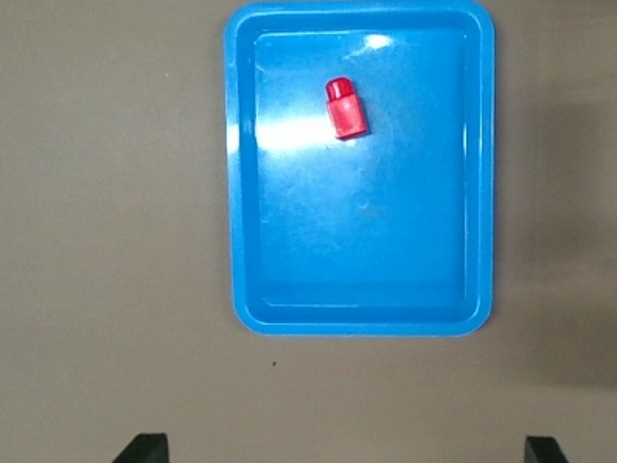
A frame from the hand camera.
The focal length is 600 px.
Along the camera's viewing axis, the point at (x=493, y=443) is 63.0 cm out.
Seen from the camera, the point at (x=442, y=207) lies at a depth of 61.6 cm.
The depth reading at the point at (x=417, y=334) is 61.0 cm.
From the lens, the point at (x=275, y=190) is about 64.3 cm away.
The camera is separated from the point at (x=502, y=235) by 60.8 cm.
